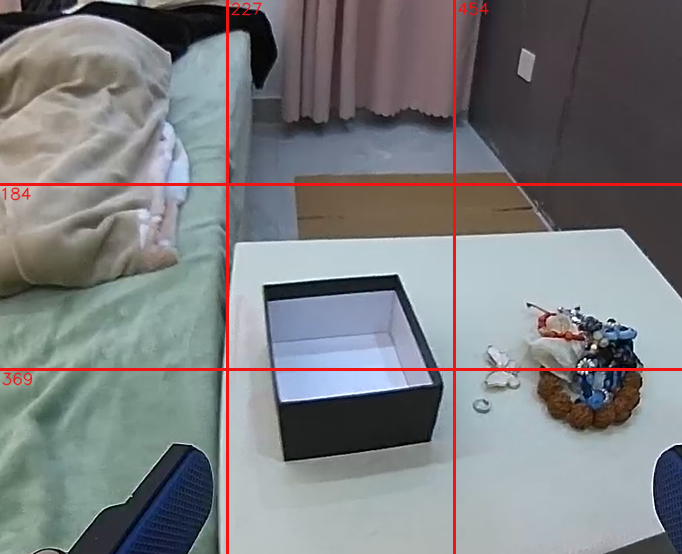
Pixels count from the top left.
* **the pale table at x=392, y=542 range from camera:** 294 mm.
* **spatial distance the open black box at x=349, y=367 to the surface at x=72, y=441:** 222 mm.
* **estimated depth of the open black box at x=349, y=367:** 410 mm.
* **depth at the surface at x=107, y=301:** 472 mm.
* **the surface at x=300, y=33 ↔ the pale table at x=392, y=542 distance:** 1666 mm.
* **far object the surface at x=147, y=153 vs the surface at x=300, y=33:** The surface at x=300, y=33.
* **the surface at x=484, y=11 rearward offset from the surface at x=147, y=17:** 555 mm.
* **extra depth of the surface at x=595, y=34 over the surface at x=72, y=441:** 758 mm.
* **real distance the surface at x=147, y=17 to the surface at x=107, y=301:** 1041 mm.
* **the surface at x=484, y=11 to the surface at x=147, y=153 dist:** 1557 mm.
